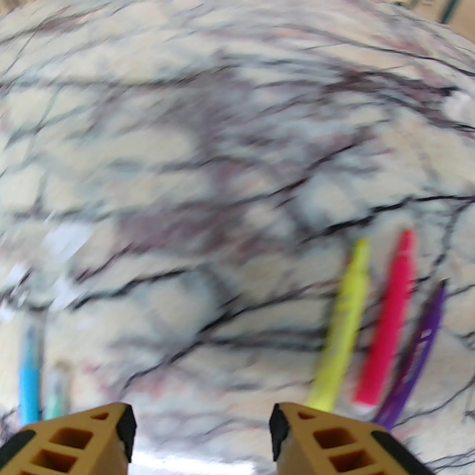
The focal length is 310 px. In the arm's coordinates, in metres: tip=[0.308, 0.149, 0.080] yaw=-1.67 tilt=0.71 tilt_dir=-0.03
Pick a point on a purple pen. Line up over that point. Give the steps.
Purple pen: pixel (420, 353)
Where the gripper would land: (217, 358)
Gap right in the picture ≈ 0.130 m
Gap up in the picture ≈ -0.009 m
Picture right, in the arm's axes = (cos(yaw), sin(yaw)) = (cos(-1.67), sin(-1.67)) = (-0.099, -0.995)
Picture up, in the arm's axes = (-sin(yaw), cos(yaw)) = (0.995, -0.099)
Move = gap right × picture right + gap up × picture up = 0.130 × (-0.099, -0.995) + (-0.009) × (0.995, -0.099) = (-0.022, -0.128) m
Target = tip + move = (0.308, 0.149) + (-0.022, -0.128) = (0.286, 0.021) m
Length of the move = √((-0.022)² + (-0.128)²) = 0.130 m
Lined up before moving (within 0.02 m)? 0.130 ≥ 0.02, so no
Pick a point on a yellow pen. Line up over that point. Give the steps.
Yellow pen: pixel (345, 320)
Where the gripper would land: (217, 358)
Gap right in the picture ≈ 0.074 m
Gap up in the picture ≈ 0.018 m
Picture right, in the arm's axes = (cos(yaw), sin(yaw)) = (cos(-1.67), sin(-1.67)) = (-0.099, -0.995)
Picture up, in the arm's axes = (-sin(yaw), cos(yaw)) = (0.995, -0.099)
Move = gap right × picture right + gap up × picture up = 0.074 × (-0.099, -0.995) + 0.018 × (0.995, -0.099) = (0.011, -0.075) m
Target = tip + move = (0.308, 0.149) + (0.011, -0.075) = (0.319, 0.074) m
Length of the move = √(0.011² + (-0.075)²) = 0.076 m
Lined up before moving (within 0.02 m)? 0.076 ≥ 0.02, so no
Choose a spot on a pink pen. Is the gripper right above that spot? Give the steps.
Pink pen: pixel (389, 320)
Where the gripper would land: (217, 358)
Gap right in the picture ≈ 0.104 m
Gap up in the picture ≈ 0.015 m
Picture right, in the arm's axes = (cos(yaw), sin(yaw)) = (cos(-1.67), sin(-1.67)) = (-0.099, -0.995)
Picture up, in the arm's axes = (-sin(yaw), cos(yaw)) = (0.995, -0.099)
Move = gap right × picture right + gap up × picture up = 0.104 × (-0.099, -0.995) + 0.015 × (0.995, -0.099) = (0.005, -0.105) m
Target = tip + move = (0.308, 0.149) + (0.005, -0.105) = (0.313, 0.044) m
Length of the move = √(0.005² + (-0.105)²) = 0.105 m
Lined up (within 0.02 m)? 0.105 ≥ 0.02, so no
